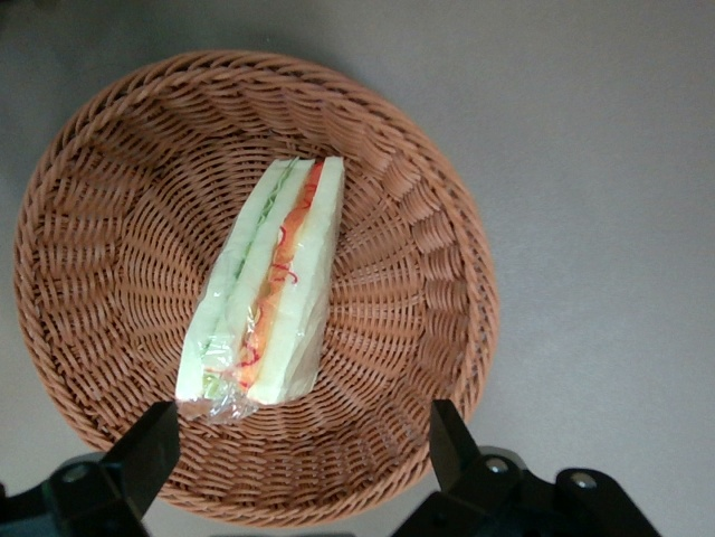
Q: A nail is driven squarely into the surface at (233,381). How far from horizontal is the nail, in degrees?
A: 72°
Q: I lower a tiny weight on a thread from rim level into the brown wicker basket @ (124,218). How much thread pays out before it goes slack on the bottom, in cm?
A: 5 centimeters
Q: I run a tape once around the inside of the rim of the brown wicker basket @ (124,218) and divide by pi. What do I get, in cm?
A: 27 centimeters
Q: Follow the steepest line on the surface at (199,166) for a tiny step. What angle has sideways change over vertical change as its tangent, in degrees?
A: 84°
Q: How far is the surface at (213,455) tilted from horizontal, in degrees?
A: 53°
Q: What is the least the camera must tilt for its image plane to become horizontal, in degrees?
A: 13°
